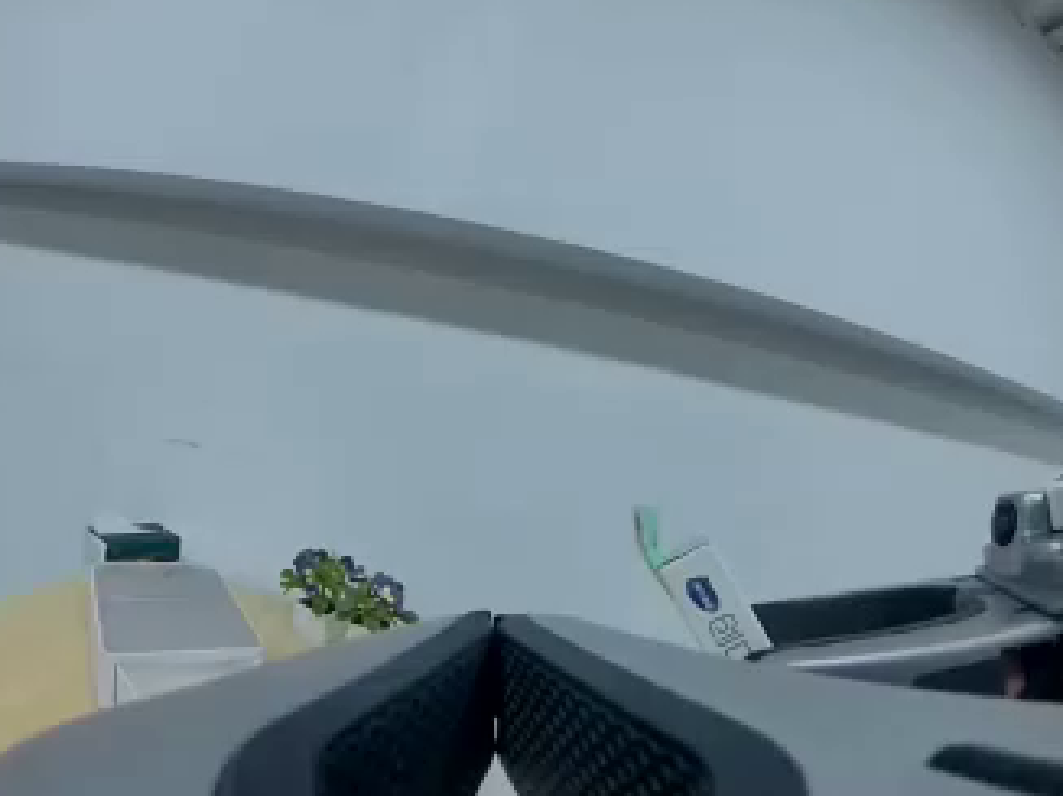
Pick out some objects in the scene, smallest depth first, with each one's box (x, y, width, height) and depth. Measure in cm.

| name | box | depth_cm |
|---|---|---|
| white box | [657, 543, 113, 117] | 15.1 |
| white box | [88, 562, 175, 146] | 49.9 |
| potted purple flower | [280, 549, 139, 94] | 72.1 |

